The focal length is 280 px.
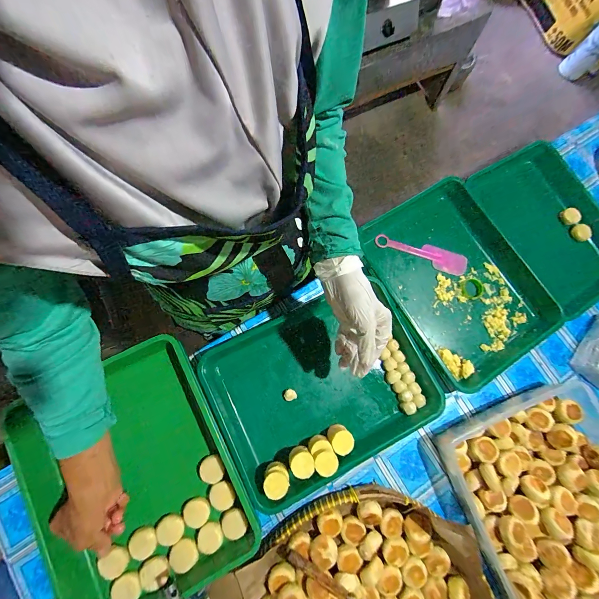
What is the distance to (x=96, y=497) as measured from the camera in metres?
0.355

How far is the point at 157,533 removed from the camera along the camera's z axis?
0.430 meters

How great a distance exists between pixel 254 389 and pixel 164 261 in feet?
1.162

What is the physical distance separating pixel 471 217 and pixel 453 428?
410 millimetres

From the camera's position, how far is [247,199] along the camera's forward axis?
0.702 feet

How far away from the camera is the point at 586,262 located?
64.1cm

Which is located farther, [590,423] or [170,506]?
[590,423]

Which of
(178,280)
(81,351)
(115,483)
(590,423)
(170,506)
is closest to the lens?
(178,280)

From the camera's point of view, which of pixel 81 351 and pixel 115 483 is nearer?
pixel 81 351

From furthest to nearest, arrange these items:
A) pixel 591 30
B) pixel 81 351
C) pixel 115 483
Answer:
pixel 591 30
pixel 115 483
pixel 81 351

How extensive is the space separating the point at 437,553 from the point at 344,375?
306 millimetres

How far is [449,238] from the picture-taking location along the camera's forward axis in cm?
57.6

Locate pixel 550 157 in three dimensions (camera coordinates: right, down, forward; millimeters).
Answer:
(598, -339, 678)

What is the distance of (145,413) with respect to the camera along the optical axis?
46.0cm

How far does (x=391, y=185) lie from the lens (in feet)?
5.627

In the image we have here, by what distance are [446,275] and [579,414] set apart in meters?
0.323

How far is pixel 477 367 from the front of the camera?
530 mm

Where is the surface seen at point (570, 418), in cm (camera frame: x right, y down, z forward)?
(47.1, 20.7, 49.4)

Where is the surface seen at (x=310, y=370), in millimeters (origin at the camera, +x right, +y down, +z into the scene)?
(20, 131, 521)

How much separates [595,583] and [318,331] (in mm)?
560

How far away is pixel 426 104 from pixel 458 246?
1.383 meters

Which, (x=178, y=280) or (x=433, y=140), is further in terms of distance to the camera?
(x=433, y=140)

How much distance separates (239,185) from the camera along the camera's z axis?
0.671ft
